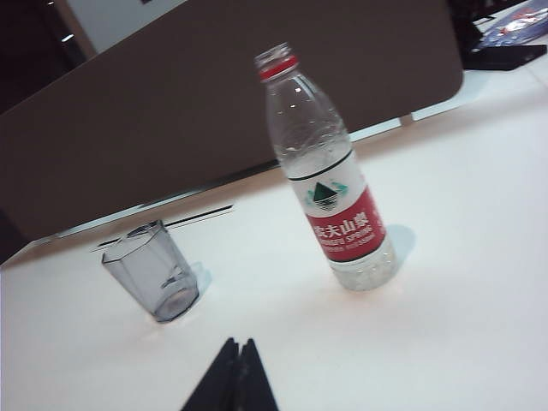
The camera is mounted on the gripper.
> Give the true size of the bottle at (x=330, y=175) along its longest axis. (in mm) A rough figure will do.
It comes to about 227 millimetres.
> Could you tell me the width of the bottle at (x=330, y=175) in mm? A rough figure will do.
The bottle at (x=330, y=175): about 59 millimetres.
